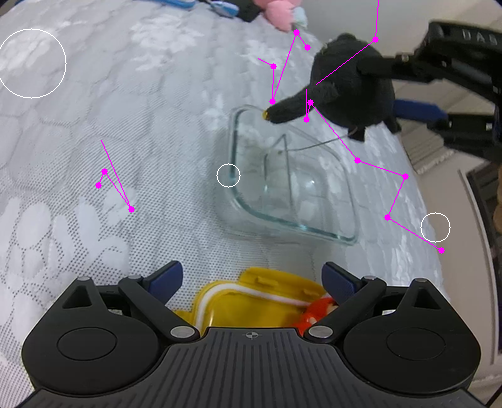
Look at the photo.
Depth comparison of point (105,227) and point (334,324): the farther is point (105,227).
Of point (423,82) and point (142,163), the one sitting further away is point (142,163).
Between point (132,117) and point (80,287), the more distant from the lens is point (132,117).
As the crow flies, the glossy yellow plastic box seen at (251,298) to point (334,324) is 16.1 centimeters.
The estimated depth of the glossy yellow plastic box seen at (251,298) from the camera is 21.4 centimeters.
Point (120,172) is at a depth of 19.0 centimeters.
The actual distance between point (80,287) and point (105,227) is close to 10.3 centimeters.
